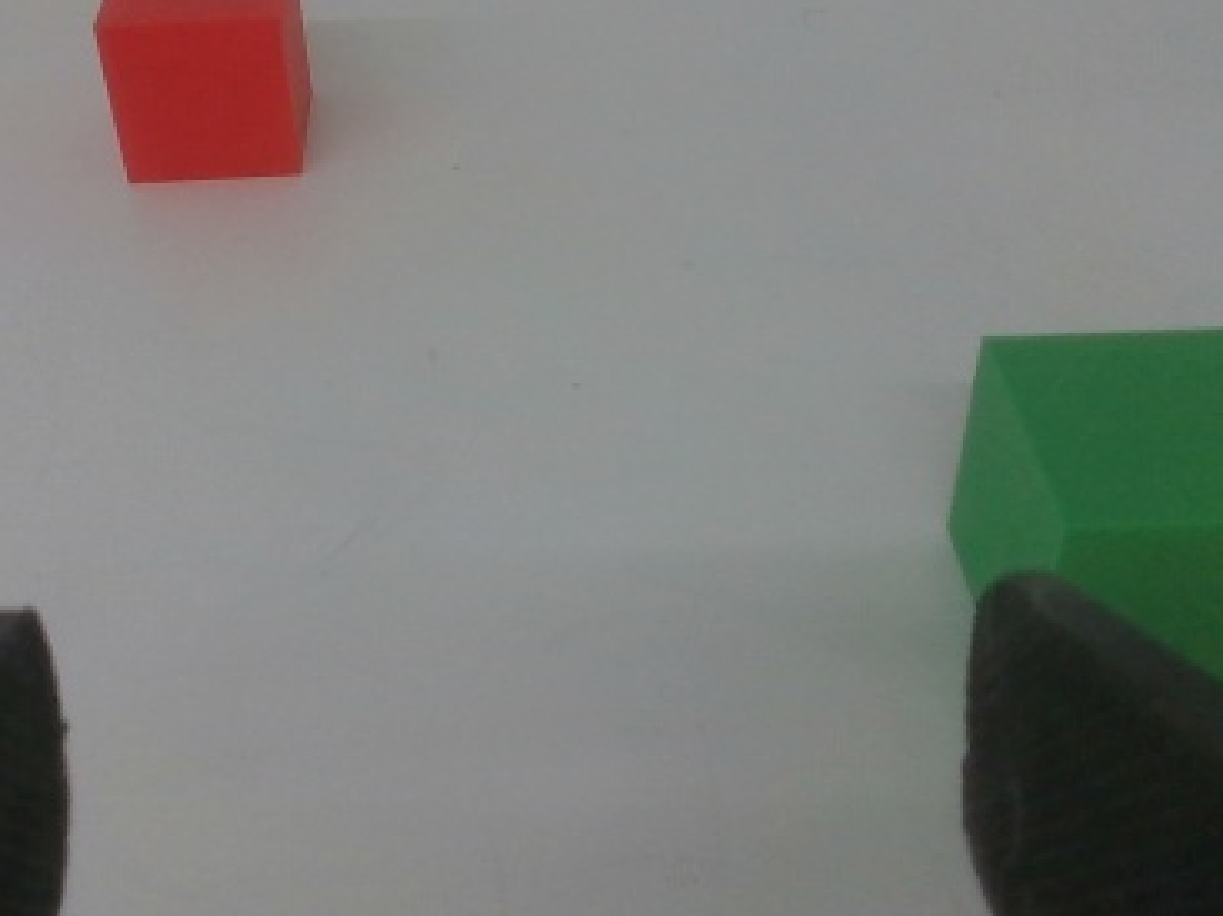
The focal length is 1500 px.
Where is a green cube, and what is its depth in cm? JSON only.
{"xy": [1154, 481], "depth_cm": 24.7}
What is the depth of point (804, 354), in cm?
36.0
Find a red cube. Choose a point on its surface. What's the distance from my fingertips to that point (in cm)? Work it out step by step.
Where the fingertips would meet: at (540, 686), depth ≈ 11.9 cm
Red cube: at (198, 28), depth ≈ 40.5 cm
Forward = object depth - fingertip depth = 40.5 - 11.9 = 28.6 cm
Right of the fingertips ≈ -8.3 cm
Down from the fingertips ≈ -10.8 cm
Straight-line distance = √(forward² + right² + down²) = √(28.6² + (-8.3)² + (-10.8)²) = 31.7 cm
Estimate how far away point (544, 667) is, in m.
0.288
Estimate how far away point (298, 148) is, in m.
0.437
